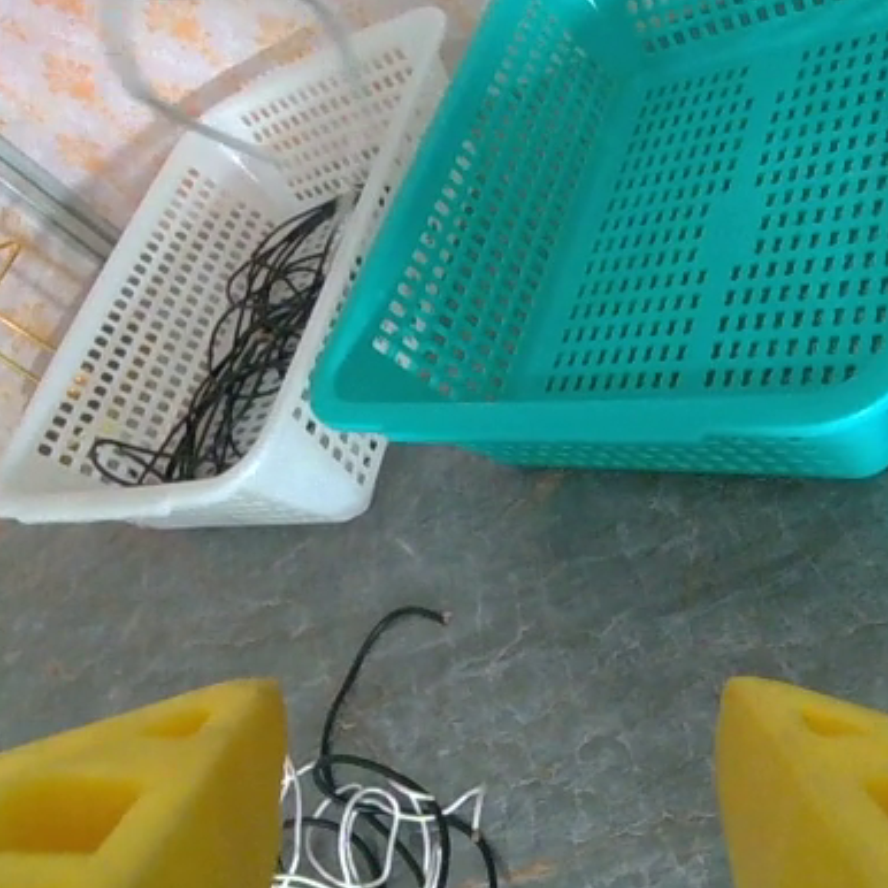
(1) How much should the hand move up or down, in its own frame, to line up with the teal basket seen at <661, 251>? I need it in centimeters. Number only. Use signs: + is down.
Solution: 7
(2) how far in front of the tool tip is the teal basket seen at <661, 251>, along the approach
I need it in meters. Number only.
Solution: 0.39
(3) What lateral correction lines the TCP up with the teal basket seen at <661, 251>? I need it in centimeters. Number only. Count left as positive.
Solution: -9
